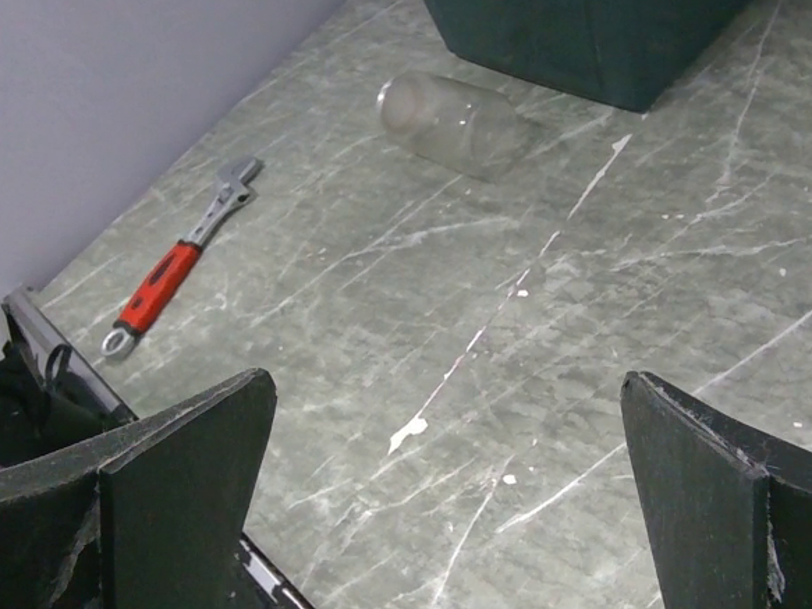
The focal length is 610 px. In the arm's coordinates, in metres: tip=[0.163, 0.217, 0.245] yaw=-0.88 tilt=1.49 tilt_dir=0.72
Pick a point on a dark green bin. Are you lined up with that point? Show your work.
Dark green bin: at (600, 38)
Spot straight below the gripper: (604, 580)
Error right in the image ~ 0.059 m
Error up in the image ~ 0.377 m
Image right, in the arm's axes = (cos(yaw), sin(yaw)) = (cos(-0.88), sin(-0.88)) = (0.637, -0.771)
Image up, in the arm's axes = (-sin(yaw), cos(yaw)) = (0.771, 0.637)
Move = error right * image right + error up * image up = 0.059 * (0.637, -0.771) + 0.377 * (0.771, 0.637) = (0.328, 0.195) m
Goal = tip + move = (0.163, 0.217) + (0.328, 0.195) = (0.491, 0.412) m
Length of the move = sqrt(0.328**2 + 0.195**2) = 0.382 m
Lined up (within 0.02 m)? 0.382 >= 0.02, so no
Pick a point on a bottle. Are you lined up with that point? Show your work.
Bottle: at (449, 119)
Spot straight below the gripper: (604, 580)
Error right in the image ~ -0.075 m
Error up in the image ~ 0.352 m
Image right, in the arm's axes = (cos(yaw), sin(yaw)) = (cos(-0.88), sin(-0.88)) = (0.637, -0.771)
Image up, in the arm's axes = (-sin(yaw), cos(yaw)) = (0.771, 0.637)
Move = error right * image right + error up * image up = -0.075 * (0.637, -0.771) + 0.352 * (0.771, 0.637) = (0.224, 0.282) m
Goal = tip + move = (0.163, 0.217) + (0.224, 0.282) = (0.387, 0.499) m
Length of the move = sqrt(0.224**2 + 0.282**2) = 0.360 m
Lined up (within 0.02 m)? 0.360 >= 0.02, so no
